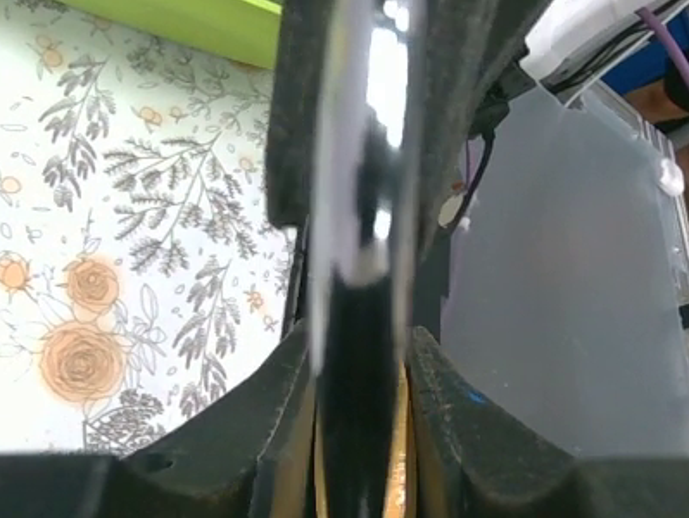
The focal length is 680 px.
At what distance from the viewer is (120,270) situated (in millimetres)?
368

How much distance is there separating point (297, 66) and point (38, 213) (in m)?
0.32

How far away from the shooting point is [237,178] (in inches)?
17.42

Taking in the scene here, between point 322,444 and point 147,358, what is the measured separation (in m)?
0.29

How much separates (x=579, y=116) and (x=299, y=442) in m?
0.80

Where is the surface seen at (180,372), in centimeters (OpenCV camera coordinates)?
(-8.7, 6.1, 36.6)

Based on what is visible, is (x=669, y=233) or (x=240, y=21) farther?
(x=669, y=233)

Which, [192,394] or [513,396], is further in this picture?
[513,396]

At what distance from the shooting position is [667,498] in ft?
0.10

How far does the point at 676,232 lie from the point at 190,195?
2.251 ft

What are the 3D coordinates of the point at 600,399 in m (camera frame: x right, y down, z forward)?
(0.232, 0.127, 0.604)

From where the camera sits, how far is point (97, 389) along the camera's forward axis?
1.104ft

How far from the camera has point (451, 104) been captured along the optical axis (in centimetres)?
6.9

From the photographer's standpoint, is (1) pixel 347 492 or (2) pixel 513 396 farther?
(2) pixel 513 396

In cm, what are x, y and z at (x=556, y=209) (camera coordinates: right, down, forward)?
(21.8, -5.0, 68.6)

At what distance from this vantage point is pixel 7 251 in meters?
0.34

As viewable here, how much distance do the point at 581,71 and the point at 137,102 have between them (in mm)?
569

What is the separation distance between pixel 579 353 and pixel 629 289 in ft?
0.50

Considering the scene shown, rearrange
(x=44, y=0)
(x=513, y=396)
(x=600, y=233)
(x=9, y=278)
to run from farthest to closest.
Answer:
1. (x=600, y=233)
2. (x=513, y=396)
3. (x=44, y=0)
4. (x=9, y=278)

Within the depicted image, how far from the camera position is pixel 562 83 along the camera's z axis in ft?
2.61

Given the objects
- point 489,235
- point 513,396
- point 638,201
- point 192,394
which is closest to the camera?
point 192,394

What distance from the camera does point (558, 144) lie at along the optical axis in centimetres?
74.5

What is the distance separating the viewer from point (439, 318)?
51.0 cm
